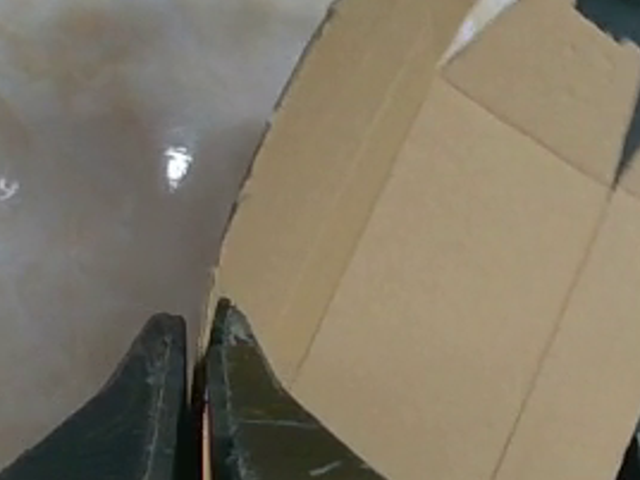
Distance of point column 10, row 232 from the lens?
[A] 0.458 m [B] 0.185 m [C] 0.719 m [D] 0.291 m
D
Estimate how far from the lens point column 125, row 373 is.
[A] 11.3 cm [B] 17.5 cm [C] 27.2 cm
A
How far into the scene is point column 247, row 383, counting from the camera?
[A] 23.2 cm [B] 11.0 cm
B
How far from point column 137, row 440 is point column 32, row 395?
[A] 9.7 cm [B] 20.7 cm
B
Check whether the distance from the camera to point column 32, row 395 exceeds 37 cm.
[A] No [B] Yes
A
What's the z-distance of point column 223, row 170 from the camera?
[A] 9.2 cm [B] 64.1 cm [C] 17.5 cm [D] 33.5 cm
D
